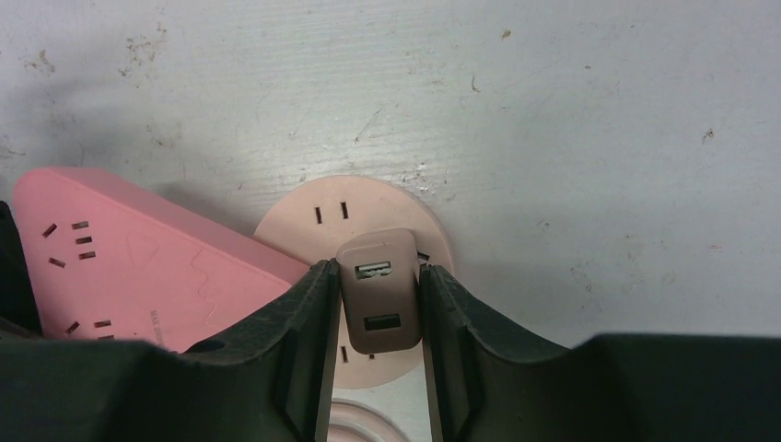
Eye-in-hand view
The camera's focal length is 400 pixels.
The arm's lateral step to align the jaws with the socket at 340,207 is 0.02 m to the left.
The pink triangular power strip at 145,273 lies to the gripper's left.
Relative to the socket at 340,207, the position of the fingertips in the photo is lower.
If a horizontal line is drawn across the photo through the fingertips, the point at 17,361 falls below it.
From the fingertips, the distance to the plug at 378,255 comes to 0.01 m.
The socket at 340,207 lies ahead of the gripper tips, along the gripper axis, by 0.05 m.
